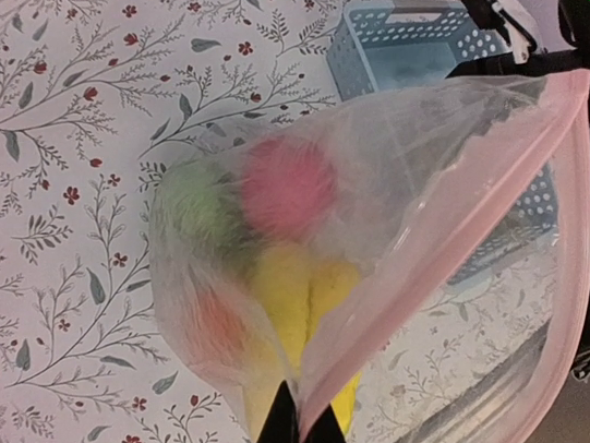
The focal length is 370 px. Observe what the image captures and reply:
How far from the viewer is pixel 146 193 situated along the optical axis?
332 millimetres

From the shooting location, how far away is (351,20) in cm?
33.3

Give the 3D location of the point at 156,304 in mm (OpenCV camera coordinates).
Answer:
(-127, 77, 320)

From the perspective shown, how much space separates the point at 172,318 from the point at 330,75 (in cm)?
30.0

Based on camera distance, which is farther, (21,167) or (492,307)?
(492,307)

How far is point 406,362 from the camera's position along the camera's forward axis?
0.383m

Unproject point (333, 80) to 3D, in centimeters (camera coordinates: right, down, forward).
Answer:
(4.2, -15.7, 39.3)

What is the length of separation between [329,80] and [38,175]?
324mm

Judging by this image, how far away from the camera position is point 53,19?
0.316 m

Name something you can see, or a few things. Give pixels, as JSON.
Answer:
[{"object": "pink zipper strip", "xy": [466, 223]}]

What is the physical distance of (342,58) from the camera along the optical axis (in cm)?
35.6

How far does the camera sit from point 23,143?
0.301 meters

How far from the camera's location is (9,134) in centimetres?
29.7

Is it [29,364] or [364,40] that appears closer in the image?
[29,364]

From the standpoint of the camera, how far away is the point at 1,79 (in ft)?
0.973

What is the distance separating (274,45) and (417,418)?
0.457m

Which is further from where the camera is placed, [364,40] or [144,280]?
[364,40]

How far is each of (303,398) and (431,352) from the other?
0.367 meters
